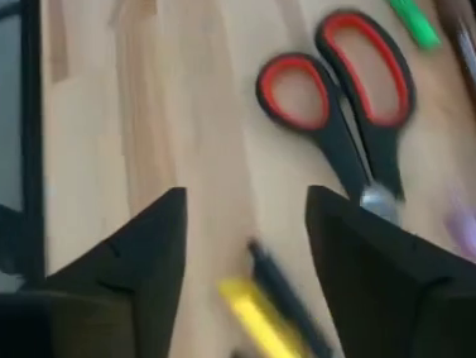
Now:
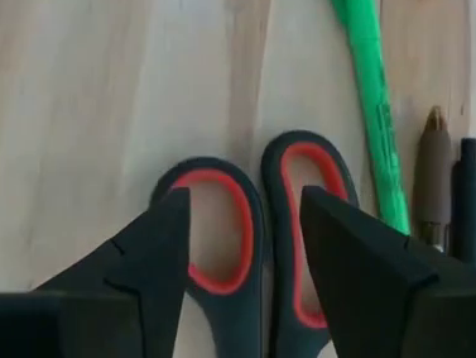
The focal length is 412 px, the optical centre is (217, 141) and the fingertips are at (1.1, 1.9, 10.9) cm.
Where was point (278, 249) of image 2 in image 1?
[346, 89]
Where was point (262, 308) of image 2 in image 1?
[348, 125]
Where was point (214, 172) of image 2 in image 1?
[286, 60]
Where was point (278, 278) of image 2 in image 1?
[353, 105]
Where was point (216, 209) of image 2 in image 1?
[295, 79]
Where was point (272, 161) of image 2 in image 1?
[322, 38]
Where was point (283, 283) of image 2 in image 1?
[357, 107]
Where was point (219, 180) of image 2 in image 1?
[291, 64]
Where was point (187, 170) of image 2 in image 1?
[269, 67]
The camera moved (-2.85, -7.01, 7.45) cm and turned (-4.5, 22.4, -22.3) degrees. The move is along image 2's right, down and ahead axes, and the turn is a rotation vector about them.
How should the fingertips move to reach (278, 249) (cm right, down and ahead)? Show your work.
In image 1: (346, 89)
Lens distortion: small
Without the rotation = (346, 89) rotated by (4.5, -22.4, 22.3) degrees = (201, 80)
Disparity in y = 80 - 249 = -169 px
Pixels from centre = 80 - 141 = -61 px
Depth = (focal length · move down - pixels from centre · move ahead) / disparity = (412 · (-7.01) - (-61) · 7.45) / (-169) = (-2888.12 - (-454.45)) / (-169) = -2433.67 / (-169) = 14.4 cm
Right of the camera = (x - centre x) · depth / focal length = (278 - 217) · 14.4 / 412 = 2.1 cm
Down from the camera = (y - centre y) · depth / focal length = (249 - 141) · 14.4 / 412 = 3.8 cm
Offset = (right, down, depth) - fingertips = (2.1, 3.8, 14.4) - (1.1, 1.9, 10.9) = (1.0, 1.9, 3.5) cm
Would the fingertips close on that exact spot? no
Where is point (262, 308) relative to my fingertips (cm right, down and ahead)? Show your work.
In image 1: (348, 125)
Lens distortion: small
Without the rotation = (348, 125) rotated by (4.5, -22.4, 22.3) degrees = (189, 113)
Disparity in y = 113 - 308 = -195 px
Pixels from centre = 113 - 141 = -28 px
Depth = (focal length · move down - pixels from centre · move ahead) / disparity = (412 · (-7.01) - (-28) · 7.45) / (-195) = (-2888.12 - (-208.6)) / (-195) = -2679.52 / (-195) = 13.7 cm
Right of the camera = (x - centre x) · depth / focal length = (262 - 217) · 13.7 / 412 = 1.5 cm
Down from the camera = (y - centre y) · depth / focal length = (308 - 141) · 13.7 / 412 = 5.6 cm
Offset = (right, down, depth) - fingertips = (1.5, 5.6, 13.7) - (1.1, 1.9, 10.9) = (0.4, 3.7, 2.8) cm
Would the fingertips close on that exact spot? no
